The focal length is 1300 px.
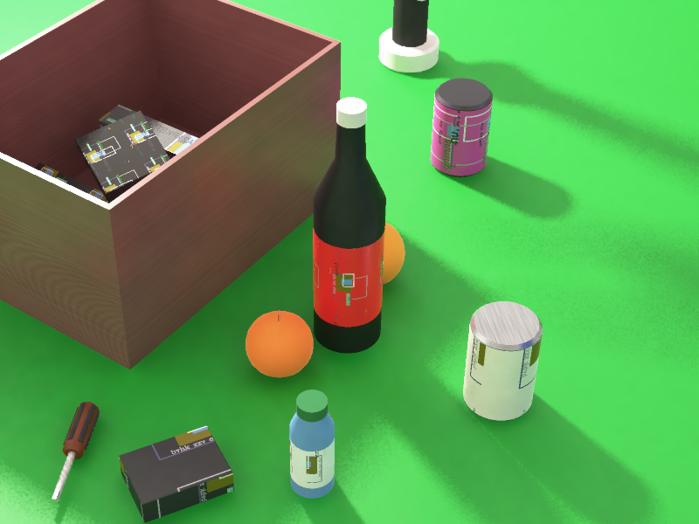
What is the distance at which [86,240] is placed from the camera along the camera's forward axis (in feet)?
4.366

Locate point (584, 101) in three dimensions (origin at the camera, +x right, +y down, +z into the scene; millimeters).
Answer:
(334, -228, 1847)

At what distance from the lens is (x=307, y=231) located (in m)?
1.609

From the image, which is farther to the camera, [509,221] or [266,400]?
[509,221]

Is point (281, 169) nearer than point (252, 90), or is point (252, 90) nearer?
point (281, 169)

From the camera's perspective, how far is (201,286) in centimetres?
147.8

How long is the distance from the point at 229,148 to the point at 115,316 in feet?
0.721

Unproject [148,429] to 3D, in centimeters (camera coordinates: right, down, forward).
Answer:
(-20.9, 17.4, 135.2)

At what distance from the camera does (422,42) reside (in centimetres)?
188.9

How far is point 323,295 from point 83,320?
26.5cm

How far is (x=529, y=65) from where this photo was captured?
191.9 cm

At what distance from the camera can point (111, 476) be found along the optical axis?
4.274ft

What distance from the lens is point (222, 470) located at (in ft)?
4.177

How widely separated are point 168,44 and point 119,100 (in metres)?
0.098

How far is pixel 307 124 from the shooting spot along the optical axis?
1.542 m

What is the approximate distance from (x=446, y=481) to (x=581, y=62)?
847 millimetres

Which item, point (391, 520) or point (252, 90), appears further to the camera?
point (252, 90)
